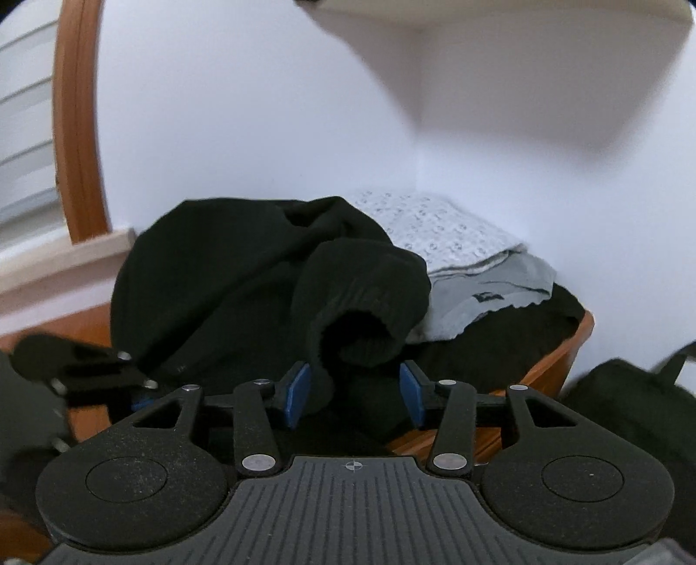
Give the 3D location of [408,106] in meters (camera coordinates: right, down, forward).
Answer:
(0.097, -0.373, 0.543)

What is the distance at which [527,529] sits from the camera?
0.123 ft

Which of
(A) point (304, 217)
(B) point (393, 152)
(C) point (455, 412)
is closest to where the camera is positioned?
(C) point (455, 412)

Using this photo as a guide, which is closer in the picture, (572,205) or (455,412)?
(455,412)

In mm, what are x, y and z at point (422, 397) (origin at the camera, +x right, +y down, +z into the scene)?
(19, 30, 93)

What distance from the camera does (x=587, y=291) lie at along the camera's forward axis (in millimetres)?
380

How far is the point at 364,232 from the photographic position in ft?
1.187

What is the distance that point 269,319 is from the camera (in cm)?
28.2

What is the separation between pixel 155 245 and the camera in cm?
31.2

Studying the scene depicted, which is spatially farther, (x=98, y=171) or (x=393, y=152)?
(x=393, y=152)

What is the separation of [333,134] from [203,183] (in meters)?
0.243

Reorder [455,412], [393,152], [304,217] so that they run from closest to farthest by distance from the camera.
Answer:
[455,412] < [304,217] < [393,152]

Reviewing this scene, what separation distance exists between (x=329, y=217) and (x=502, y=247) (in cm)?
23.3

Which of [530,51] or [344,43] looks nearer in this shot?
[530,51]

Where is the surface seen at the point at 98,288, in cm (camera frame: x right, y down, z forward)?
(-42.2, -1.6, 39.9)

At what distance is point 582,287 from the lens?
386 millimetres

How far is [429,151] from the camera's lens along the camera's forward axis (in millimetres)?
554

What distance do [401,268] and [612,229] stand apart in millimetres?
337

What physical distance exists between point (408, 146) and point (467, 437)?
64.0 centimetres

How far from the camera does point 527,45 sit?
31.1 cm

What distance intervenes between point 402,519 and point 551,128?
495mm

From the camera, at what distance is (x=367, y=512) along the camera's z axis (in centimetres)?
4.5

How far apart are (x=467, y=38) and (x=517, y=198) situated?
28.7 centimetres
